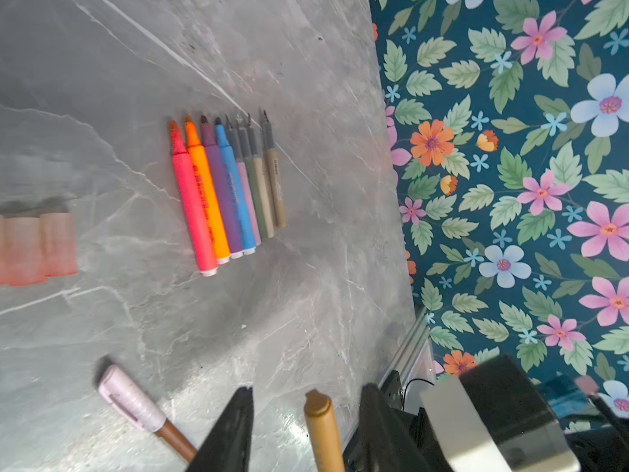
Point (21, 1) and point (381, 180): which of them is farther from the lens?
point (381, 180)
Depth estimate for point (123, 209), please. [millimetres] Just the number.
217
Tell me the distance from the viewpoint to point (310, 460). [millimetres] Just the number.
373
